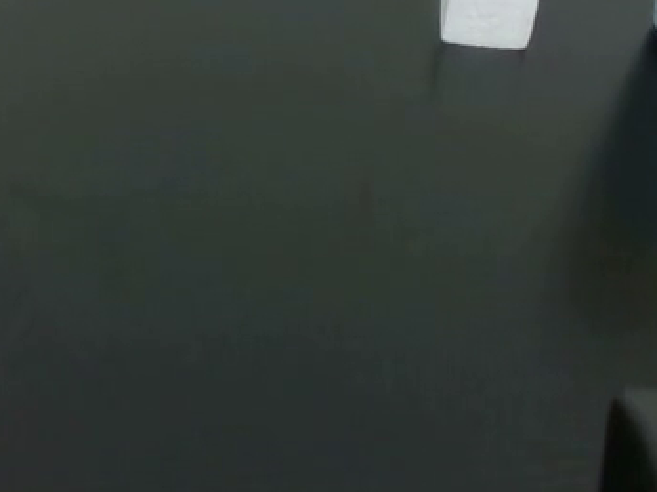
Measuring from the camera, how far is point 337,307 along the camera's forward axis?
34.5cm

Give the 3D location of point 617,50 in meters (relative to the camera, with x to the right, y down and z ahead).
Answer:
(0.113, -0.077, 0.462)

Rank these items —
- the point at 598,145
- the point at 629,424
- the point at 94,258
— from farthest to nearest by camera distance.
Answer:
1. the point at 598,145
2. the point at 94,258
3. the point at 629,424

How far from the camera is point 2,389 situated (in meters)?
0.31

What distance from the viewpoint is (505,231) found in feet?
1.23

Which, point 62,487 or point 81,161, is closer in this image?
point 62,487

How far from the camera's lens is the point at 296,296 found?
34.7cm

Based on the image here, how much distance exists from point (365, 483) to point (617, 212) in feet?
0.46

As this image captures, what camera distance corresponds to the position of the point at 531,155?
40.7cm

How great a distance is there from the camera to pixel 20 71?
42.7 cm

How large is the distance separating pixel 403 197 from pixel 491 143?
0.149ft

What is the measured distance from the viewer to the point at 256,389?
0.32m

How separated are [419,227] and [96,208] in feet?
0.34

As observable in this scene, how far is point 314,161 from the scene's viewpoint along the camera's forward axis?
39.8cm

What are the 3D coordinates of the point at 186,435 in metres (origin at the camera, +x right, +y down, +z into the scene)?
(-0.037, 0.050, 0.306)

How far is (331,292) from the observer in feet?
1.15

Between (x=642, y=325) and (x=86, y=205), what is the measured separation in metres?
0.17

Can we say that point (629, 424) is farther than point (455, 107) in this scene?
No

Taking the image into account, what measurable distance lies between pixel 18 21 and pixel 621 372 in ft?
0.88

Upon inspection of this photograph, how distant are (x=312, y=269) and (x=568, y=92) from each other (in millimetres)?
141

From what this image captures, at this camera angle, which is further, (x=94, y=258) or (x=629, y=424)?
(x=94, y=258)

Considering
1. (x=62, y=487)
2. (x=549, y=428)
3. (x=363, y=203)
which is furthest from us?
(x=363, y=203)

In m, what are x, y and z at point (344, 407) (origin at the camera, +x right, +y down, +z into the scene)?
(0.004, 0.043, 0.317)
